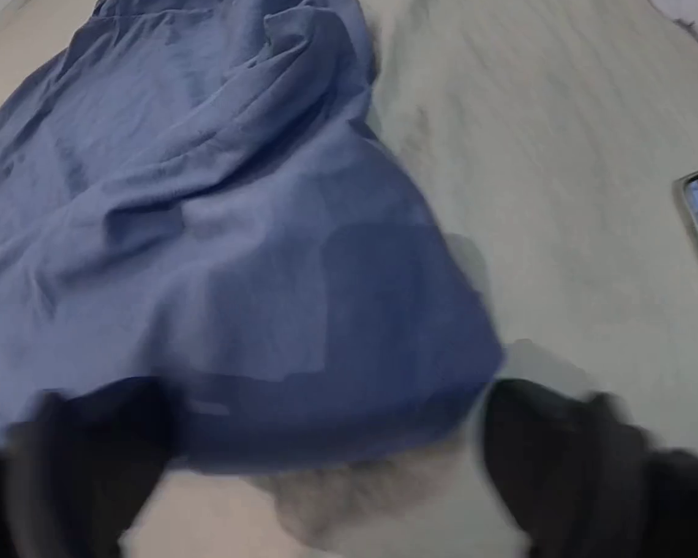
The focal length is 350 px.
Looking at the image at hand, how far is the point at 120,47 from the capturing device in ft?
0.552

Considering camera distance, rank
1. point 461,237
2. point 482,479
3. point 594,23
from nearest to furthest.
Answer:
1. point 482,479
2. point 461,237
3. point 594,23

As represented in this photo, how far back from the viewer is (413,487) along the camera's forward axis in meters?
0.106

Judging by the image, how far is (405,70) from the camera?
15.0 centimetres

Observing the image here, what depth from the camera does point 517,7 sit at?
15.8cm

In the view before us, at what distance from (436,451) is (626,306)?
0.299 ft

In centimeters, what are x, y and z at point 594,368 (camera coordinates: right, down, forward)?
(9.0, 3.6, 10.7)

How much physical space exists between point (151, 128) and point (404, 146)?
0.121 m

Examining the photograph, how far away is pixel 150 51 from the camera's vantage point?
0.161 meters

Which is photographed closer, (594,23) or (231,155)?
(231,155)

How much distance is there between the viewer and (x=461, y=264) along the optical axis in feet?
0.407

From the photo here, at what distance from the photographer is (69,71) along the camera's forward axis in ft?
0.590

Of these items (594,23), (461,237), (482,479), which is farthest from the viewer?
(594,23)

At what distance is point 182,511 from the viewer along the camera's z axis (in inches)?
4.43

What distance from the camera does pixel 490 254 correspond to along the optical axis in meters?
0.123

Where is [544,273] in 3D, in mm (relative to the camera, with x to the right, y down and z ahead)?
(73, 0, 118)

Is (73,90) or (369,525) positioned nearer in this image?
(369,525)

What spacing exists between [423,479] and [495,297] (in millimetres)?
67

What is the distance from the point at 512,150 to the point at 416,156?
4.3 centimetres

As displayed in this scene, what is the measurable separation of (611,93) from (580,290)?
0.378 feet

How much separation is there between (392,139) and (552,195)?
2.84 inches

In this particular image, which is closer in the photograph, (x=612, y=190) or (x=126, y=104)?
(x=612, y=190)

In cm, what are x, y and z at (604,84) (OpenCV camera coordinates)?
(14.3, -9.8, 13.6)
